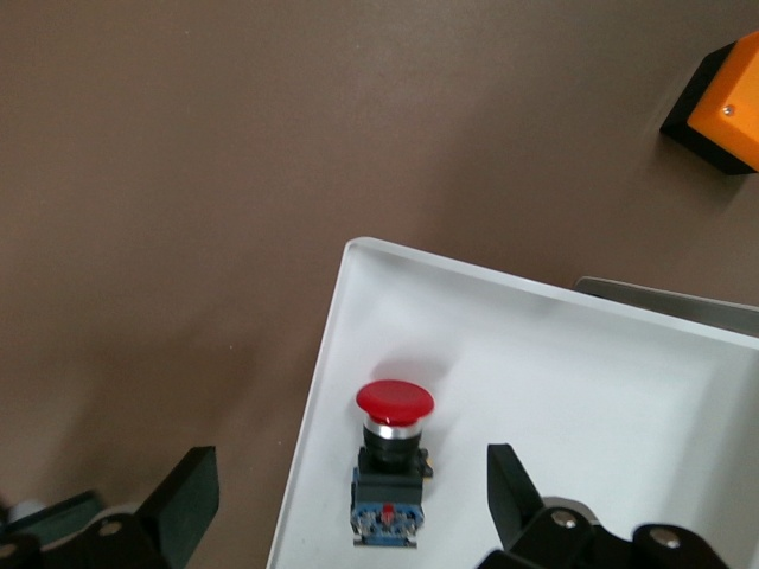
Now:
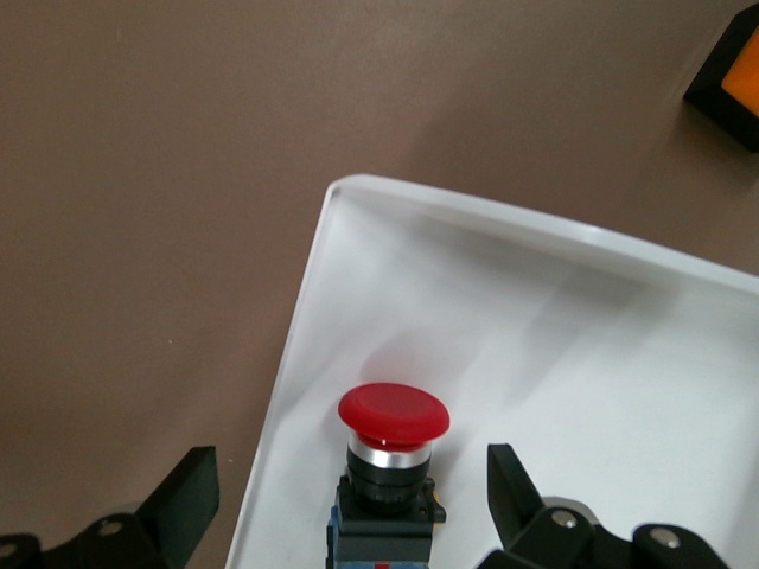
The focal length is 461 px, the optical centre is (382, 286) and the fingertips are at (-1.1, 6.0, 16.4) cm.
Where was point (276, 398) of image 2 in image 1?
[313, 393]
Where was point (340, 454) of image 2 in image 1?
[359, 430]
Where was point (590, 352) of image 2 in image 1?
[548, 356]
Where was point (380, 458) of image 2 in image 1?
[385, 431]
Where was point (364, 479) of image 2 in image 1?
[374, 446]
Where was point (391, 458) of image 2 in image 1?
[393, 431]
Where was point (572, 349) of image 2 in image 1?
[534, 353]
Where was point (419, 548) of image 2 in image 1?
[414, 494]
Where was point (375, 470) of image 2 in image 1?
[382, 440]
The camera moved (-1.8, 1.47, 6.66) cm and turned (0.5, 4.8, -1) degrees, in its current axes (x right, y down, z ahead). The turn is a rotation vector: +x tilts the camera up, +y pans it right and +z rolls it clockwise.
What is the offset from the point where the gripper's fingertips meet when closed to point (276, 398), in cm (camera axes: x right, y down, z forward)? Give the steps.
Same point in image 1: (313, 393)
Lens distortion: small
Corrected for the turn = (313, 393) rotated by (-0.5, -4.8, 1) degrees = (271, 397)
Shift in x = 271 - 276 = -5 px, too small to triangulate
Depth: about 18.6 cm
Right of the camera = (x - centre x) * depth / focal length = (276 - 382) * 18.6 / 461 = -4.3 cm
Down from the camera = (y - centre y) * depth / focal length = (398 - 286) * 18.6 / 461 = 4.5 cm
Offset = (right, down, depth) - fingertips = (-4.3, 4.5, 18.6) - (-1.1, 6.0, 16.4) = (-3.2, -1.5, 2.2) cm
Would the fingertips close on that exact spot? no
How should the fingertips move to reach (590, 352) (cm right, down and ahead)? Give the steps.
Same point in image 1: (548, 356)
Lens distortion: small
Corrected for the turn = (548, 356) rotated by (-0.5, -4.8, 1) degrees = (505, 361)
Shift in x = 505 - 590 = -85 px
Pixels from centre = 505 - 382 = 123 px
Depth = (focal length * move right - pixels from centre * move ahead) / shift = (461 * (-1.8) - 123 * 6.66) / (-85) = (-829.8 - 819.18) / (-85) = -1648.98 / (-85) = 19.4 cm
Right of the camera = (x - centre x) * depth / focal length = (590 - 382) * 19.4 / 461 = 8.8 cm
Down from the camera = (y - centre y) * depth / focal length = (352 - 286) * 19.4 / 461 = 2.8 cm
Offset = (right, down, depth) - fingertips = (8.8, 2.8, 19.4) - (-1.1, 6.0, 16.4) = (9.9, -3.2, 3.0) cm
Would the fingertips close on that exact spot? no
